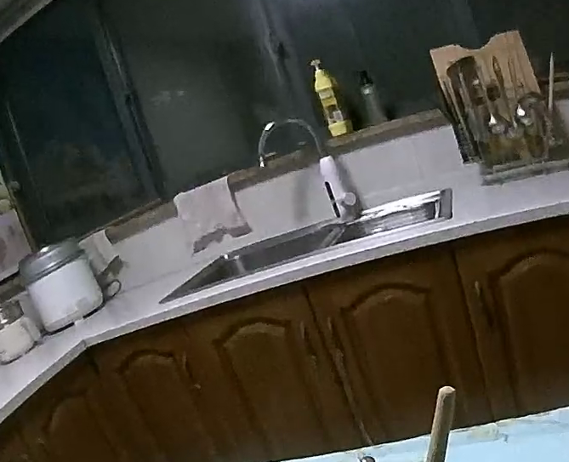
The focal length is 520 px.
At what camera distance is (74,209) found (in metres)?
2.215

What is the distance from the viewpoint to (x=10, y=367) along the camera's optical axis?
5.115ft

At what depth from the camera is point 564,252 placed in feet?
3.372

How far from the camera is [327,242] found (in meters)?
1.439

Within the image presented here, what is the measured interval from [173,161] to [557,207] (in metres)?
1.456

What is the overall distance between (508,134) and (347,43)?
0.686 m

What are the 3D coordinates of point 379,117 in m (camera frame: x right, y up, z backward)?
(0.296, 0.379, -1.676)

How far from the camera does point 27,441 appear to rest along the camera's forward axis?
1.145 m

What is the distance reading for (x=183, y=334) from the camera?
4.435ft

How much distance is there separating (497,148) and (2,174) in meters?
2.070

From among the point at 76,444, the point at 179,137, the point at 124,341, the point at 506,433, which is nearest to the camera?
the point at 506,433

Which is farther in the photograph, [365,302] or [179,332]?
[179,332]

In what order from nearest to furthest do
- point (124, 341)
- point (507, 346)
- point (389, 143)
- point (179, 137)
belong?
1. point (507, 346)
2. point (124, 341)
3. point (389, 143)
4. point (179, 137)

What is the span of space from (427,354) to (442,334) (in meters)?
0.063

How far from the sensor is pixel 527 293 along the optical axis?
42.21 inches

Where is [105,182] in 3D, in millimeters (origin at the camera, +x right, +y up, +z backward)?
(-756, 237, -2148)

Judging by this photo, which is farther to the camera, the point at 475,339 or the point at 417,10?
the point at 417,10

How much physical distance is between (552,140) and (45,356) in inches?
63.70

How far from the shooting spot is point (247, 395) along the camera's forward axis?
1.341 m

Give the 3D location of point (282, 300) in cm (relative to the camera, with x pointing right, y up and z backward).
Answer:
(-0.4, -16.6, -124.7)

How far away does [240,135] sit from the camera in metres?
1.931

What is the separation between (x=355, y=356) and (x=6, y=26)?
2.181 meters

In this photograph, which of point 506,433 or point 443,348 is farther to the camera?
point 443,348
